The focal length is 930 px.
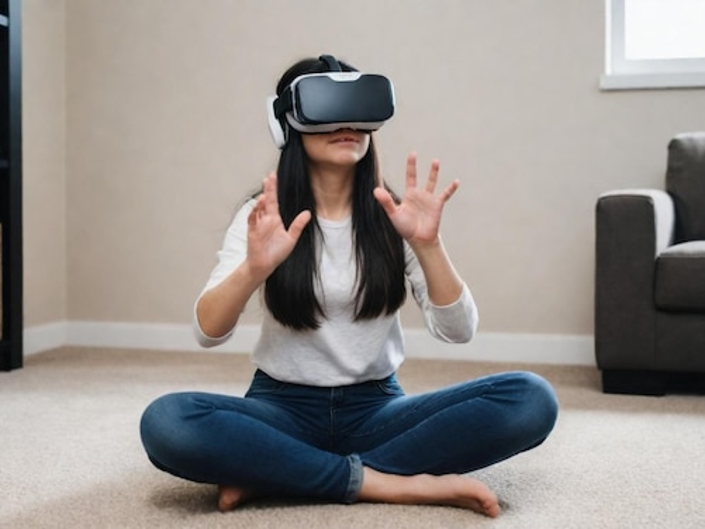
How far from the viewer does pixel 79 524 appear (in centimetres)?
143

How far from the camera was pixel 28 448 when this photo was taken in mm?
1928

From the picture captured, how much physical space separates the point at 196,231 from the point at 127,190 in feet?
1.03

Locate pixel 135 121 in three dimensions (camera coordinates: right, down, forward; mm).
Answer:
(-816, -538, 3467)

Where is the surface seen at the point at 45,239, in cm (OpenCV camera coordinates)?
(-114, -9, 342)

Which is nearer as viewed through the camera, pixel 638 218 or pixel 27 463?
pixel 27 463

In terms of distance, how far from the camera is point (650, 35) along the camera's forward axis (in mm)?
3230

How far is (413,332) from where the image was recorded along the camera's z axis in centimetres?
327

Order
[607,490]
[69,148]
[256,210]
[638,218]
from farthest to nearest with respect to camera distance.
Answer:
[69,148]
[638,218]
[607,490]
[256,210]

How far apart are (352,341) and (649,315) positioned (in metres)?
1.25

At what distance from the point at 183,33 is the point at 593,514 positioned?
2502 mm

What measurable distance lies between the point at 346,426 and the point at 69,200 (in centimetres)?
228

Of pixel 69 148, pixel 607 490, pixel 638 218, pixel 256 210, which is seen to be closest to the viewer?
pixel 256 210

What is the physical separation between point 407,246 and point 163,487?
61 cm

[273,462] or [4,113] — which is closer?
[273,462]

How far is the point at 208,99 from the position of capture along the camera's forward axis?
341 cm

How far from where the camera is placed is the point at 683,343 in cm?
252

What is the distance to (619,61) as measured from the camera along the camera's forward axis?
3190 mm

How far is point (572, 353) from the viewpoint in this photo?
315 centimetres

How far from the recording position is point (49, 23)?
3.40 metres

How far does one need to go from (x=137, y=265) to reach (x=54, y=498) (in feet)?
6.50

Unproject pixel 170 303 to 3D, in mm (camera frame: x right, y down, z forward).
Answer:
(-681, 145, 3459)

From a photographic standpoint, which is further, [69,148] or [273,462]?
[69,148]
